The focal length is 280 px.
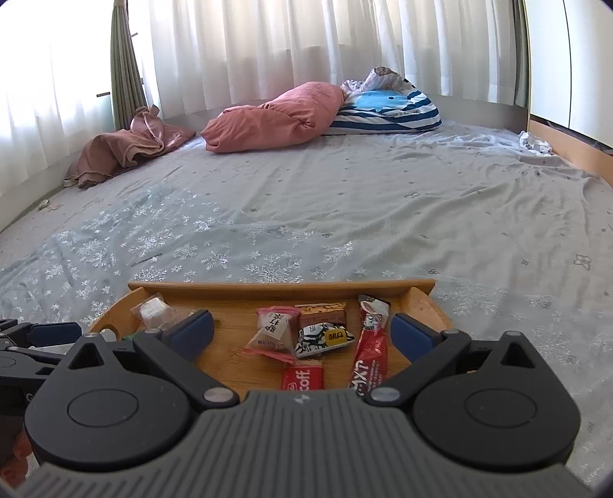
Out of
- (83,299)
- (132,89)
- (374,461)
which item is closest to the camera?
(374,461)

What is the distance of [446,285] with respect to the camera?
311mm

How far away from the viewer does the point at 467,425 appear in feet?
0.136

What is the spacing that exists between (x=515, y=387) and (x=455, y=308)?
257 mm

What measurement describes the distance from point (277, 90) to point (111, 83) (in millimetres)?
974

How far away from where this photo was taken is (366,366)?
20.8cm

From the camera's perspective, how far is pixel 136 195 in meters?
0.673

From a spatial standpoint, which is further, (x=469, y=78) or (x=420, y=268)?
(x=469, y=78)

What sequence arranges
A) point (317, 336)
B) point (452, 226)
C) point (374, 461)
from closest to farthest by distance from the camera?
point (374, 461) → point (317, 336) → point (452, 226)

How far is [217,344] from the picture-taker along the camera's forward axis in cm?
26.2

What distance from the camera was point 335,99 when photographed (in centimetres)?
104.6

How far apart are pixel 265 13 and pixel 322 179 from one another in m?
1.175

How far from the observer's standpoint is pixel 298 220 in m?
0.469

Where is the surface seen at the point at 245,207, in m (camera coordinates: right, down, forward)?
(-0.111, -0.072, 0.543)

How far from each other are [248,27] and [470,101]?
1.247 m

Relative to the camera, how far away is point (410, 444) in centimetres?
4.0

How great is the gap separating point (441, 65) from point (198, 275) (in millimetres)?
1498

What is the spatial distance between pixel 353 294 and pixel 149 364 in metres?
0.248

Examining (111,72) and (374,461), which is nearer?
(374,461)

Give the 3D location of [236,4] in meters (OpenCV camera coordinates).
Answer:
(-0.357, -1.280, 1.097)

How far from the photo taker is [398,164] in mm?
706

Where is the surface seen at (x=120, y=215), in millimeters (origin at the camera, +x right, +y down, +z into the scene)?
(-411, -67, 552)

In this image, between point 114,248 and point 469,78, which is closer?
point 114,248
